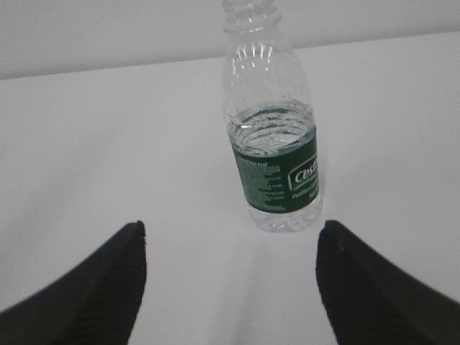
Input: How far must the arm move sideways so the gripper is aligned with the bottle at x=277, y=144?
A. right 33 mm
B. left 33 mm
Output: A
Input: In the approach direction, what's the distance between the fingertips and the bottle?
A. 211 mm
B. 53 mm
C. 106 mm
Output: C
